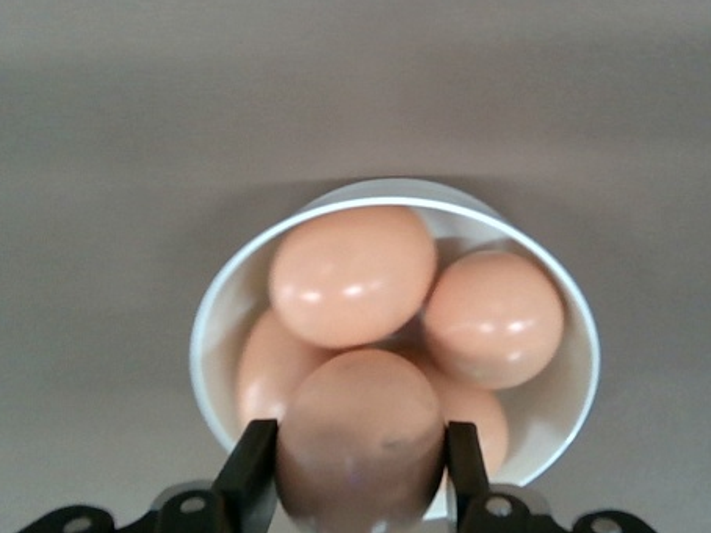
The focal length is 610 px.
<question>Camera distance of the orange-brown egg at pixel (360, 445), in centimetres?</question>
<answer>The camera is 14.2 cm from the orange-brown egg at pixel (360, 445).</answer>
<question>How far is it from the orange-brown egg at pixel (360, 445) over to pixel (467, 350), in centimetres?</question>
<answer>4.6 cm or so.</answer>
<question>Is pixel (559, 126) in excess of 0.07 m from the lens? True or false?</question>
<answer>True.</answer>
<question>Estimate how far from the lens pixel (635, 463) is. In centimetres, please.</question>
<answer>Estimated at 24.3 cm.</answer>
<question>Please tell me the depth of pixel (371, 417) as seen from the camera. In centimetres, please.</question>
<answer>Its depth is about 14.6 cm.</answer>
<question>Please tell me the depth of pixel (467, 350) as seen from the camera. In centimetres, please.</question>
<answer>Looks like 17.1 cm.</answer>
